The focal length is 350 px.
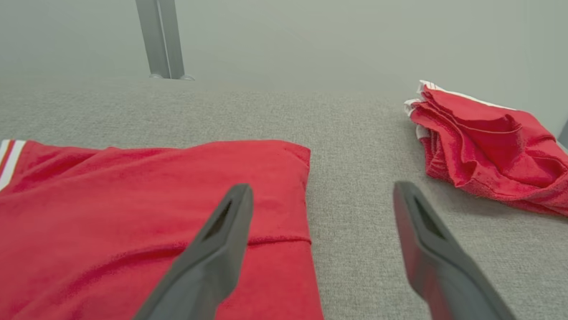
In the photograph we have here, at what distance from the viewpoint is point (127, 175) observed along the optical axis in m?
0.23

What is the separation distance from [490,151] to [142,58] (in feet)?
2.40

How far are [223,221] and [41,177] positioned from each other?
0.689 feet

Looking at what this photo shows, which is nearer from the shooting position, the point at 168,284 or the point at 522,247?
the point at 168,284

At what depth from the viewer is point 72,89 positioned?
0.41m

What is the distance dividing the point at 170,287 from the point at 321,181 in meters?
0.22

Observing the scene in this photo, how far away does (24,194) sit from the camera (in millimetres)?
223

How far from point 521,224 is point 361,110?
20.2 cm

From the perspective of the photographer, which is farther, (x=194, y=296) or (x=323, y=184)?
(x=323, y=184)

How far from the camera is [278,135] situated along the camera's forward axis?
337mm

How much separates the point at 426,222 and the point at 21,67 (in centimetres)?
97.1

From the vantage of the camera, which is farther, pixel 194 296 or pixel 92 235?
pixel 92 235

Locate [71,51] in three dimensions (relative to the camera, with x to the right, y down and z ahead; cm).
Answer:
(-45.5, -23.2, 78.3)

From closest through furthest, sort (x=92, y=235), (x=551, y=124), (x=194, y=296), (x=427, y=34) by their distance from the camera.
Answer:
(x=194, y=296) → (x=92, y=235) → (x=427, y=34) → (x=551, y=124)

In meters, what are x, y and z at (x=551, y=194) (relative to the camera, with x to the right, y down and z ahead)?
(0.202, 0.026, 0.252)

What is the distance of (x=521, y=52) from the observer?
0.74m

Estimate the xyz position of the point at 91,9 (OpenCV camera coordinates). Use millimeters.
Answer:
(-387, -302, 732)

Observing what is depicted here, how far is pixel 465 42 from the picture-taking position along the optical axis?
0.74 m

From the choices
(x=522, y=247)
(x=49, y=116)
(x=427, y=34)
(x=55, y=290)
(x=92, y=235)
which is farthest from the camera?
(x=427, y=34)

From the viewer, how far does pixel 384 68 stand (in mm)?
777

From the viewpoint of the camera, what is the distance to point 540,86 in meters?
0.79

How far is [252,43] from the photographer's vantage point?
758 mm

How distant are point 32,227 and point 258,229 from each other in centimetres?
12.6
